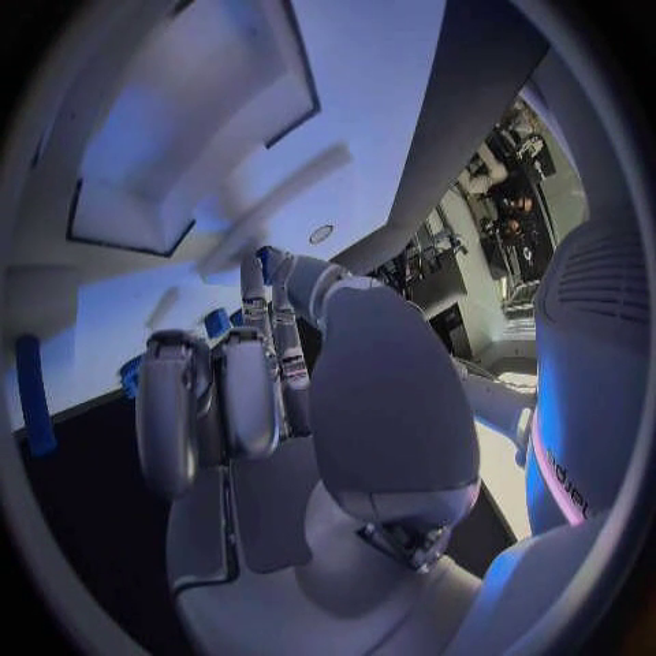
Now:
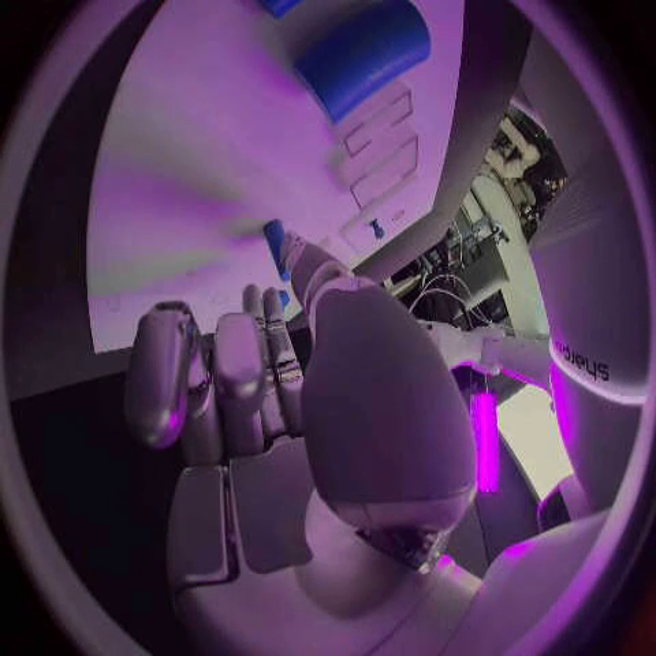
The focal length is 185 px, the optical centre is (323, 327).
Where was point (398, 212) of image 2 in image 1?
[322, 227]
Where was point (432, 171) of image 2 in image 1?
[389, 155]
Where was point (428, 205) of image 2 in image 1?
[384, 219]
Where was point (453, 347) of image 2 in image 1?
hidden
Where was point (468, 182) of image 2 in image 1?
[442, 189]
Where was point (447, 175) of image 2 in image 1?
[416, 171]
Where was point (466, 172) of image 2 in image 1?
[444, 174]
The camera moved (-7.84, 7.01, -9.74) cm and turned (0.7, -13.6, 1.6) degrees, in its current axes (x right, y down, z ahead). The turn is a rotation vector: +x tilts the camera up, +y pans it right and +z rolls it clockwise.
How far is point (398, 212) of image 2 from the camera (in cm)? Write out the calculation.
In image 1: (322, 227)
Lens distortion: too large to triangulate
Estimated depth ~ 24.0 cm
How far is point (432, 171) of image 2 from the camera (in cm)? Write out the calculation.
In image 1: (389, 155)
Lens distortion: too large to triangulate
Estimated depth ~ 18.7 cm
